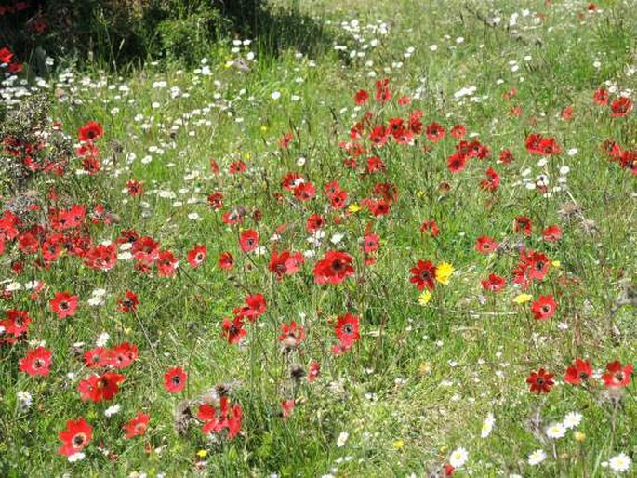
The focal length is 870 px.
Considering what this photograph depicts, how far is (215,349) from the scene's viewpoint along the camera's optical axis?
11.0ft

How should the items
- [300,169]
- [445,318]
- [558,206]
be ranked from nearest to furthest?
[445,318] → [558,206] → [300,169]

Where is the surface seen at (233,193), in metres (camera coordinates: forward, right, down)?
(4.67, -0.46, -0.24)

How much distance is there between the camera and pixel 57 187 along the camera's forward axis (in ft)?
14.8

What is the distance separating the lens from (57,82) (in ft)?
20.7

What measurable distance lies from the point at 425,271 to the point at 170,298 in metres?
1.20

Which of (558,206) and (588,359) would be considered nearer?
(588,359)

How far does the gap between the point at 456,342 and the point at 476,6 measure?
206 inches

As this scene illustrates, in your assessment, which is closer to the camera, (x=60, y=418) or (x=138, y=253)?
(x=60, y=418)

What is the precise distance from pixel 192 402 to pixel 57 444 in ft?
1.66

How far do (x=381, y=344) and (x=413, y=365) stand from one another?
6.3 inches

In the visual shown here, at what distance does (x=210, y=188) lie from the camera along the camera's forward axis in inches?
189

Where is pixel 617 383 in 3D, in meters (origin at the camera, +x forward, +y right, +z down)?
(2.30, 0.79, 0.38)

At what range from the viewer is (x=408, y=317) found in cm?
341

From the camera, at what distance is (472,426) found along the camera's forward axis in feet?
8.98

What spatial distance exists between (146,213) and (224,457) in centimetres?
200

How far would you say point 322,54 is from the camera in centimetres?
675

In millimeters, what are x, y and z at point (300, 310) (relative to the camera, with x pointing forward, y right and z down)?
(3455, -70, 283)

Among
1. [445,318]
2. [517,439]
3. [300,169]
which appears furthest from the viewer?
[300,169]

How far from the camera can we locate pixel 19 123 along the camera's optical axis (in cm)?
430

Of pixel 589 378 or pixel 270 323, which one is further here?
pixel 270 323

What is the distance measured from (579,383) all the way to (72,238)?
2286 millimetres

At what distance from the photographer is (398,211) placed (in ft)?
13.7
